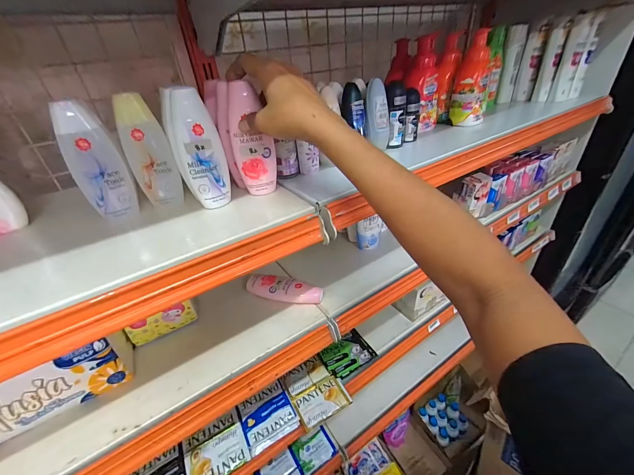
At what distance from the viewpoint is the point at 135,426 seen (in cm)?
33.5

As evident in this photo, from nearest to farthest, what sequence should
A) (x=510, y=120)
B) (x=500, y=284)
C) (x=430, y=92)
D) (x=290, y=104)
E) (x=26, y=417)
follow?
1. (x=500, y=284)
2. (x=290, y=104)
3. (x=26, y=417)
4. (x=430, y=92)
5. (x=510, y=120)

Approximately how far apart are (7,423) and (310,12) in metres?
0.81

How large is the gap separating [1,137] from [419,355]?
119.4 cm

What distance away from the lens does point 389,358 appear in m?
0.63

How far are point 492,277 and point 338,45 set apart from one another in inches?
25.86

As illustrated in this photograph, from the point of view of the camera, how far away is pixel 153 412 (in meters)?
0.35

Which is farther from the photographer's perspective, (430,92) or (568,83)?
(568,83)

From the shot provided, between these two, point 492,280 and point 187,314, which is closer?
point 492,280

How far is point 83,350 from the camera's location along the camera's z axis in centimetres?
32.7

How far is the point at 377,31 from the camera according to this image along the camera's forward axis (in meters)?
0.70

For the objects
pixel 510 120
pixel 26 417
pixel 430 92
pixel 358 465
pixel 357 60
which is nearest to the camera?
pixel 26 417

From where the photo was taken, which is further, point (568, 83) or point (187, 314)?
point (568, 83)

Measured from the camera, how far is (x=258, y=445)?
1.558ft

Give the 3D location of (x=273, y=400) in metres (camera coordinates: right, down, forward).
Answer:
(-0.081, 0.310, 0.529)

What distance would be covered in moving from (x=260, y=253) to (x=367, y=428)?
75.6cm

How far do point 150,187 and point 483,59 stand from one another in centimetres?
61.3

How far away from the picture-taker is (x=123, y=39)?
461mm

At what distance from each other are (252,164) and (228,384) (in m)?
0.29

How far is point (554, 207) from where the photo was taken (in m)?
0.94

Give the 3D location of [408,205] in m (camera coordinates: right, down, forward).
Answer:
(0.082, -0.028, 0.249)

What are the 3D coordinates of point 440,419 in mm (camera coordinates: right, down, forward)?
(499, 736, 1126)

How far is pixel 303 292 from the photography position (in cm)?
46.7
